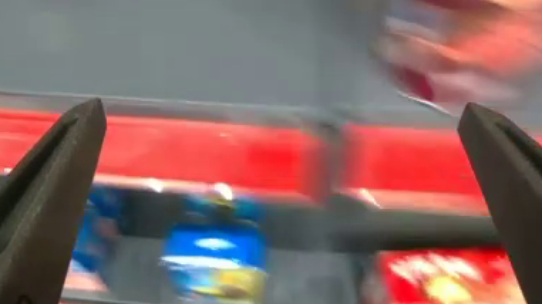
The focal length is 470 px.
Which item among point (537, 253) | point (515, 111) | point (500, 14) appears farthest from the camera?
point (515, 111)

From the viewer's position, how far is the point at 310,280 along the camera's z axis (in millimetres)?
625

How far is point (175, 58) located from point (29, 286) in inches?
7.65

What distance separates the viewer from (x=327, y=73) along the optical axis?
0.833ft

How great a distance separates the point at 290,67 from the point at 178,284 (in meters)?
0.389

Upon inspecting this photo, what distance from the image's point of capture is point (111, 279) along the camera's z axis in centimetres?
61.0

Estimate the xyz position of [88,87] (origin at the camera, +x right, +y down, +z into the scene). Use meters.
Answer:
(-0.098, -0.035, 0.244)

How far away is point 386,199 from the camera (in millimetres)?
257

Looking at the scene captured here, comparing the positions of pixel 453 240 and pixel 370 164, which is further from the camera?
pixel 453 240

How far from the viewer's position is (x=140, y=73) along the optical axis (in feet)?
0.823

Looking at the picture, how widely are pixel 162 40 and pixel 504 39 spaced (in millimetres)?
177

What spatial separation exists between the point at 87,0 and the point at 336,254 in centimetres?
47.6

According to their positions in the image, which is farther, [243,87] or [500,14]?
[243,87]

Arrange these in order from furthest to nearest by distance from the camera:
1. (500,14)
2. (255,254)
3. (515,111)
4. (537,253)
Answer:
(255,254) > (515,111) > (500,14) > (537,253)

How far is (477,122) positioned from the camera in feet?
0.381

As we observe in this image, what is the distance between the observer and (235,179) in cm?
25.3

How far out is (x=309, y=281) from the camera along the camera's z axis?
24.57 inches

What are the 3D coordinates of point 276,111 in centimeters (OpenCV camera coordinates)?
(0.3, -2.1, 23.8)

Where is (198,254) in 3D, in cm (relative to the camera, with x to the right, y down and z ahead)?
(-7.9, 11.2, 51.0)

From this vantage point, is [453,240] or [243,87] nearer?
[243,87]

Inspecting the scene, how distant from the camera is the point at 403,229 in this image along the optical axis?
2.101 ft

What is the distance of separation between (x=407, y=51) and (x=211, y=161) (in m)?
0.114
